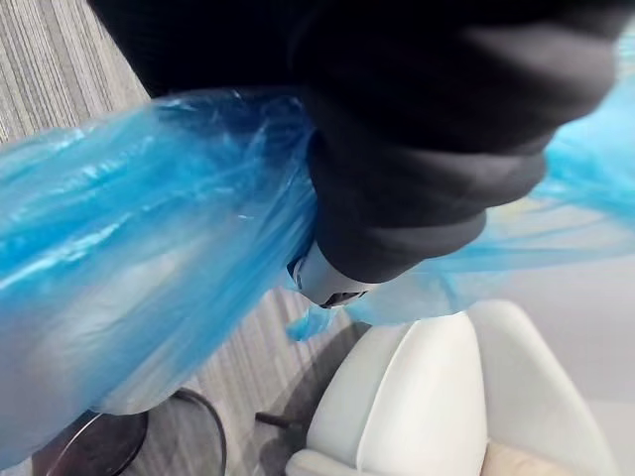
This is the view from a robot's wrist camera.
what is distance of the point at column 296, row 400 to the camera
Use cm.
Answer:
Approx. 82.8cm
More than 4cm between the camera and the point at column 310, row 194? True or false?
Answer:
True
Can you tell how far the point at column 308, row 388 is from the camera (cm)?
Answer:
Approx. 86.1cm
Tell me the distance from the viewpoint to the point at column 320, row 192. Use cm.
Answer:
Approx. 7.2cm
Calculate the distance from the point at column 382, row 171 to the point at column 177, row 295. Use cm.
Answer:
Approx. 7.6cm
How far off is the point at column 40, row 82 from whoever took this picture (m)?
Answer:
Approx. 0.478m
